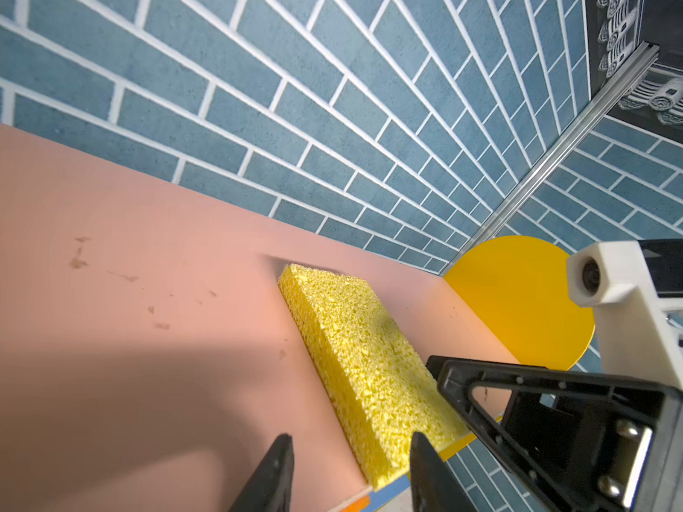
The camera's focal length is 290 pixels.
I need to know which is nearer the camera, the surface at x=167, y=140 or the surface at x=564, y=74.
The surface at x=167, y=140 is closer.
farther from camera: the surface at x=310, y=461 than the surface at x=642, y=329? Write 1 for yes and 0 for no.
0
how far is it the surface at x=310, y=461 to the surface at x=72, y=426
Around 76mm.
